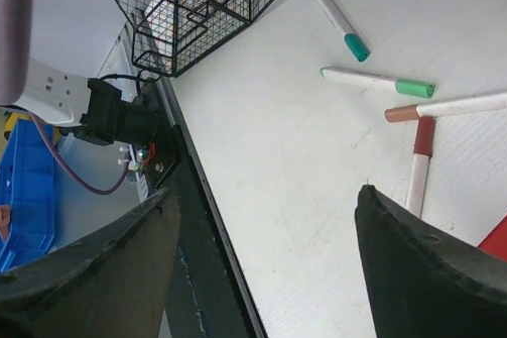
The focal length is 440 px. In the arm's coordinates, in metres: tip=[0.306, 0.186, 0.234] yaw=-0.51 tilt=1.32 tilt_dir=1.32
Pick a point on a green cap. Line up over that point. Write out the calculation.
Green cap: at (413, 88)
Going straight down, the gripper lands at: (499, 243)
Gap right in the image: about -0.042 m
Gap up in the image: about 0.128 m
Image right, in the arm's axes = (cos(yaw), sin(yaw)) = (cos(-0.51), sin(-0.51)) = (0.873, -0.488)
Image up, in the arm's axes = (-sin(yaw), cos(yaw)) = (0.488, 0.873)
Move = gap right * image right + gap up * image up = -0.042 * (0.873, -0.488) + 0.128 * (0.488, 0.873) = (0.026, 0.132) m
Goal = tip + move = (0.306, 0.186) + (0.026, 0.132) = (0.332, 0.318) m
Length of the move = sqrt(0.026^2 + 0.132^2) = 0.135 m
Already lined up (within 0.02 m)? 0.135 >= 0.02, so no
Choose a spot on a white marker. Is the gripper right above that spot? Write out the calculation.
White marker: at (354, 42)
Going straight down, the gripper lands at: (499, 243)
Gap right in the image: about -0.094 m
Gap up in the image: about 0.193 m
Image right, in the arm's axes = (cos(yaw), sin(yaw)) = (cos(-0.51), sin(-0.51)) = (0.873, -0.488)
Image up, in the arm's axes = (-sin(yaw), cos(yaw)) = (0.488, 0.873)
Move = gap right * image right + gap up * image up = -0.094 * (0.873, -0.488) + 0.193 * (0.488, 0.873) = (0.012, 0.214) m
Goal = tip + move = (0.306, 0.186) + (0.012, 0.214) = (0.318, 0.400) m
Length of the move = sqrt(0.012^2 + 0.214^2) = 0.214 m
Lined up (within 0.02 m)? 0.214 >= 0.02, so no
